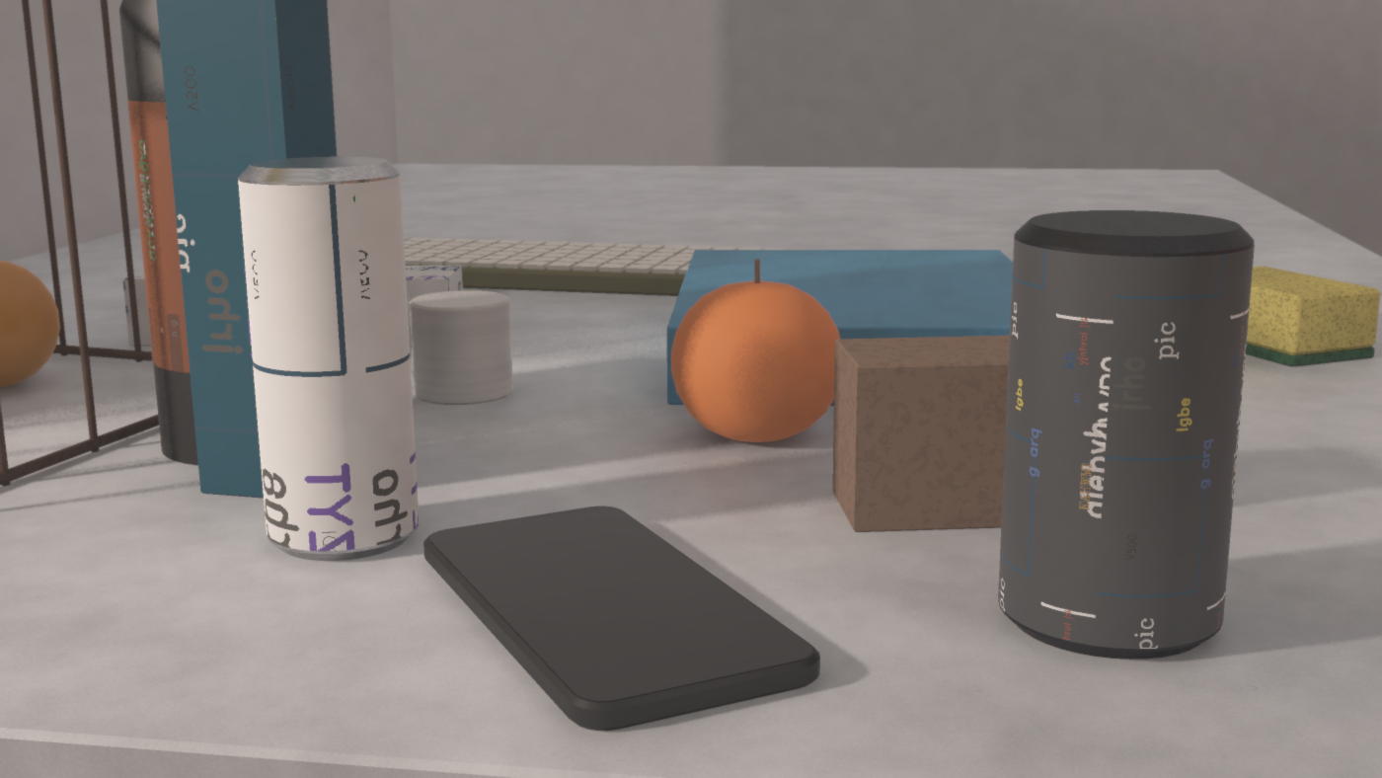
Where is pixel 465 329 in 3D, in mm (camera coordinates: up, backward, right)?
(29, -710, -108)

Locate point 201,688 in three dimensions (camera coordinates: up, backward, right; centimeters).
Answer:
(-8.3, -41.1, -13.6)

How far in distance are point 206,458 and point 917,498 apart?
27.5 cm

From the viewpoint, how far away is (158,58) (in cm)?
58.3

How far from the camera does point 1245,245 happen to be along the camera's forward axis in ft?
1.327

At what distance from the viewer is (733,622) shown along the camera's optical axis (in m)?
0.433

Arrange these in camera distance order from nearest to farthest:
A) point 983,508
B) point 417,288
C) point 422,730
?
1. point 422,730
2. point 983,508
3. point 417,288

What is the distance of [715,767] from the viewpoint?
1.198 ft

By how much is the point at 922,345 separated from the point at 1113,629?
160mm

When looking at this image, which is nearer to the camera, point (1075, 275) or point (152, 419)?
point (1075, 275)

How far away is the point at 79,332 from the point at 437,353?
161mm

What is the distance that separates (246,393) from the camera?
568mm

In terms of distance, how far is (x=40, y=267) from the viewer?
3.777ft

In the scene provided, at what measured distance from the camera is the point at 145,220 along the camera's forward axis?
1.996ft

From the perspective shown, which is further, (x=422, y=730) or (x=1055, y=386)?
(x=1055, y=386)

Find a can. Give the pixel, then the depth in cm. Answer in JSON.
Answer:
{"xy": [331, 353], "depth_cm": 48.8}

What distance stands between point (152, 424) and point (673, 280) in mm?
411

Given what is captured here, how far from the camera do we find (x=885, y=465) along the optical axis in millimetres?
528

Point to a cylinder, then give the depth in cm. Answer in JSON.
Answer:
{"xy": [461, 347], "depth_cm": 71.1}
